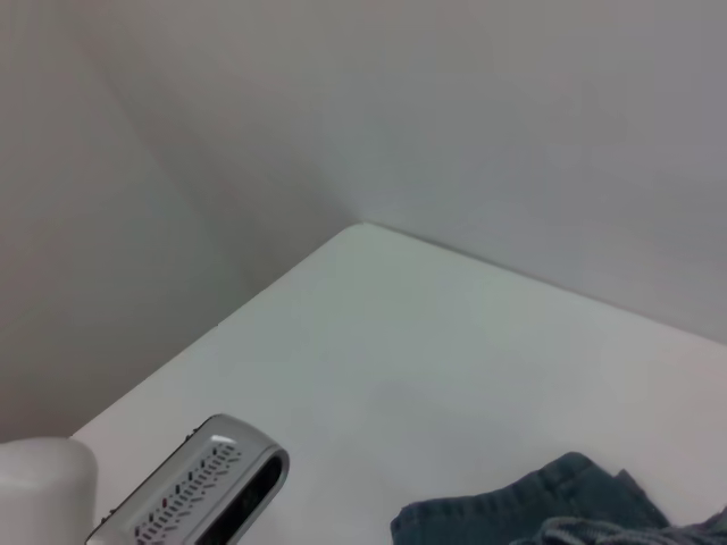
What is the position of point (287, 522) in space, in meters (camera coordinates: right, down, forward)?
(-0.072, 0.215, 0.597)

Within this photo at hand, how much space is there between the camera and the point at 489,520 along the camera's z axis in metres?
0.503

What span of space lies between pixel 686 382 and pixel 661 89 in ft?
0.779

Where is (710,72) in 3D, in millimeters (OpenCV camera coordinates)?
(193, -115, 395)

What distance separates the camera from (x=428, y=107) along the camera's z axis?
2.089 feet

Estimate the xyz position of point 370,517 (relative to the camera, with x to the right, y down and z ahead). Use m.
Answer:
(0.000, 0.198, 0.564)

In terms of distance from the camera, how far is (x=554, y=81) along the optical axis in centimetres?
49.1

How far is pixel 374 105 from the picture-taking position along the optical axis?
0.710m

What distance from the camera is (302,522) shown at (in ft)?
1.935

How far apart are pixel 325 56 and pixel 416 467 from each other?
42.2 centimetres

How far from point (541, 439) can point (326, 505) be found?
0.624 ft

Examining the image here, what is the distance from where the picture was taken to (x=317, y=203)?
1061 mm

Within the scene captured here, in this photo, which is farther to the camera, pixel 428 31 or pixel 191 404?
pixel 191 404

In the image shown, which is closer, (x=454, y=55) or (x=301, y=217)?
(x=454, y=55)

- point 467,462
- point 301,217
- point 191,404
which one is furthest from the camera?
point 301,217

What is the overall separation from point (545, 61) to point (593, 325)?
10.10 inches

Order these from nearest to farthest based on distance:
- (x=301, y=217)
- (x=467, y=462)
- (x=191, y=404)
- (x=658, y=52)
(x=658, y=52) → (x=467, y=462) → (x=191, y=404) → (x=301, y=217)

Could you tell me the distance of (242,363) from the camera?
82.4 centimetres

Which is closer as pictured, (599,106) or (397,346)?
(599,106)

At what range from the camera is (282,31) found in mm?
753

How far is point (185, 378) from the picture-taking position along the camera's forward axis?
85.2cm

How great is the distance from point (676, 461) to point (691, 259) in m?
0.147

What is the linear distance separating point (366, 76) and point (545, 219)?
0.228 meters
